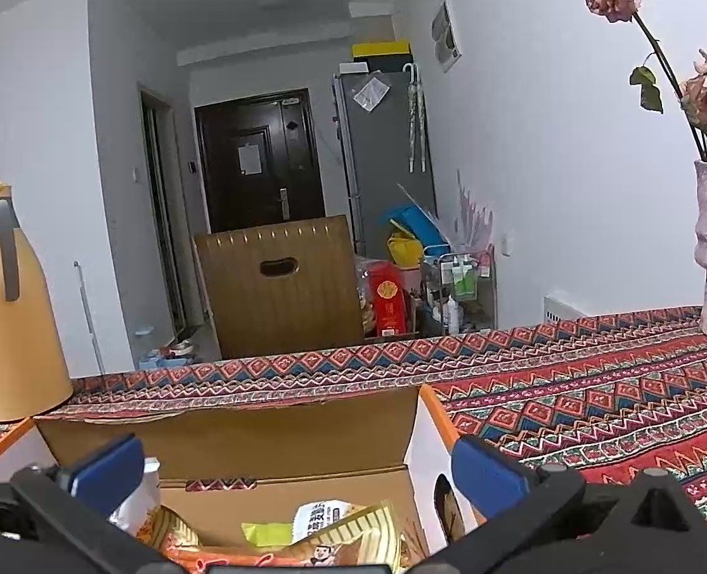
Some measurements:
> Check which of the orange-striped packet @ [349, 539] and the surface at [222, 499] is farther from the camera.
The surface at [222, 499].
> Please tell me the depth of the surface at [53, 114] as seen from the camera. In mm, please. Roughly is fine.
~2308mm.
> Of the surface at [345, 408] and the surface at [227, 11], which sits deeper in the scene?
The surface at [227, 11].
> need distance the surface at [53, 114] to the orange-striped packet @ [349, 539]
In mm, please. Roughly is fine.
~3017mm.
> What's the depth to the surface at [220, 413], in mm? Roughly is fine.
~323mm.
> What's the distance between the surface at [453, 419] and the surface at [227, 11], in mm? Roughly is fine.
~4001mm.
